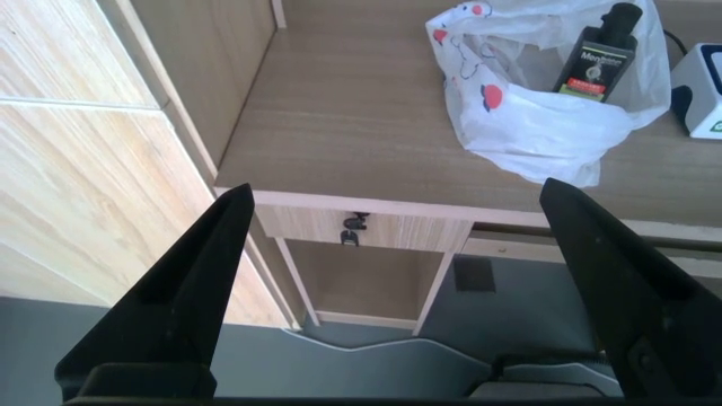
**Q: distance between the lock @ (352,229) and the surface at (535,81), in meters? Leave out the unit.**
0.330

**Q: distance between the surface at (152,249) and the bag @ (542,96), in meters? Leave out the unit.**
0.606

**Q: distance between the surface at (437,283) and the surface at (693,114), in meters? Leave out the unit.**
0.434

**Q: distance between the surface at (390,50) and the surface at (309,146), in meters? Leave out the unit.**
0.224

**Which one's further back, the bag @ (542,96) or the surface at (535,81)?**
surface at (535,81)

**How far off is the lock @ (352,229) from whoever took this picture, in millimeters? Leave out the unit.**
465

